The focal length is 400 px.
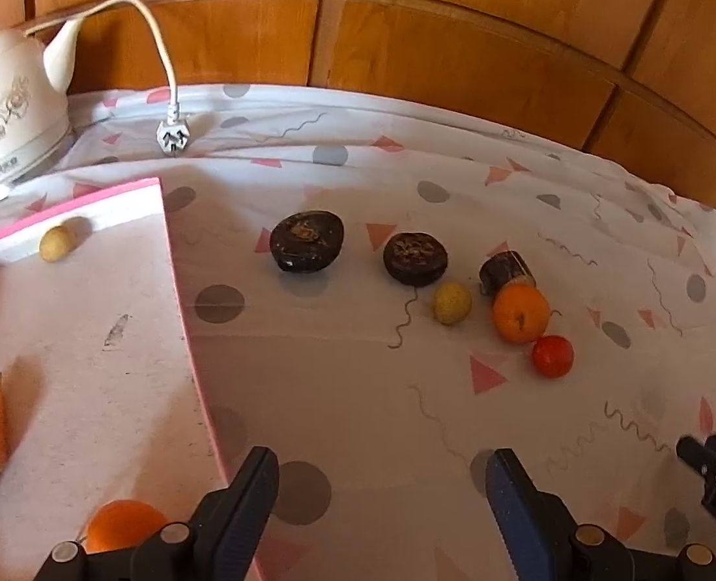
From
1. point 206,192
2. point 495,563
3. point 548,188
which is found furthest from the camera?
point 548,188

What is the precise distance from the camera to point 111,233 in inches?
9.99

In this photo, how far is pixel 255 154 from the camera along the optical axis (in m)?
0.33

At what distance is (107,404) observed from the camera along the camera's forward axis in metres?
0.17

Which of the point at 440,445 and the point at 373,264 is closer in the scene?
the point at 440,445

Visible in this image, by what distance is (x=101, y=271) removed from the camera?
23.0cm

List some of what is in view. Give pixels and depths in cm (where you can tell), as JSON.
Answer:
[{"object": "pink-rimmed tray", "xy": [167, 287]}, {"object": "small yellow fruit", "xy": [56, 243], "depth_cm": 22.1}, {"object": "red tomato", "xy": [552, 356], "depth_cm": 23.1}, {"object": "white teapot-kettle", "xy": [4, 115]}]

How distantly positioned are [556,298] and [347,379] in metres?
0.19

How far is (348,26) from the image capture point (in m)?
0.38

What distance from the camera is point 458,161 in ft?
1.20

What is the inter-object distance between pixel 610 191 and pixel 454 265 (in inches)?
13.90

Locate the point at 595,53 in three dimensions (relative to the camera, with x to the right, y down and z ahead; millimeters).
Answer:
(293, -323, 384)

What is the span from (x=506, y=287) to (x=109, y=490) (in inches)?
10.26

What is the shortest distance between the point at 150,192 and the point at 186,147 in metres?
0.12

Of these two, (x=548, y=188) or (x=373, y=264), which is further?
(x=548, y=188)

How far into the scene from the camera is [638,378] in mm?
255

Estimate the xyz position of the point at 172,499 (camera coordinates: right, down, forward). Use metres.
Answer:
(-0.086, 0.091, 0.149)

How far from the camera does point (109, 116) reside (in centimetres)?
38.2
